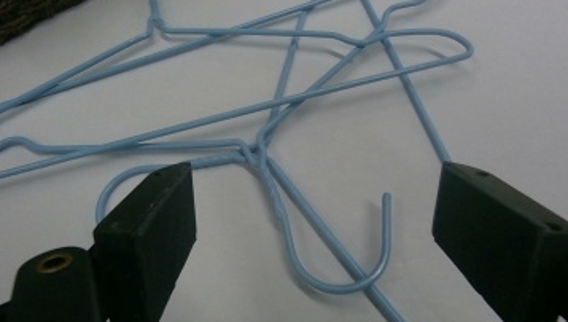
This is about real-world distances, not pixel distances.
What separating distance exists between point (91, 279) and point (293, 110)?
177 mm

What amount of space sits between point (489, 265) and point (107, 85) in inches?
9.73

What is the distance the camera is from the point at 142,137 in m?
0.214

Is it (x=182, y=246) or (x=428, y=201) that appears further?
(x=428, y=201)

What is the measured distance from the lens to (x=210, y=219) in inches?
7.39

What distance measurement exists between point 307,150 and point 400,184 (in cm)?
5.6

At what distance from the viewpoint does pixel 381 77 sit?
0.761ft

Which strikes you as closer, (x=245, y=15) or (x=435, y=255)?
(x=435, y=255)

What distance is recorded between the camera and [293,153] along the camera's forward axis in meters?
0.207

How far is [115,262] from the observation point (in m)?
0.066

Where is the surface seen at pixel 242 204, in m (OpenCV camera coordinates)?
(-0.023, 0.024, 0.191)

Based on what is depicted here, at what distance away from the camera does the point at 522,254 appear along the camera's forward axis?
0.070m

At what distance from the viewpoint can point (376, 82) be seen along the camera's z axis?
234mm

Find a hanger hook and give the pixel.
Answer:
(339, 289)

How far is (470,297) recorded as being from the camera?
0.533 ft

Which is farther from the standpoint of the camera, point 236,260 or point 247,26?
point 247,26

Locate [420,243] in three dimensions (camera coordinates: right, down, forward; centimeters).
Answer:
(7.0, 4.2, 17.7)
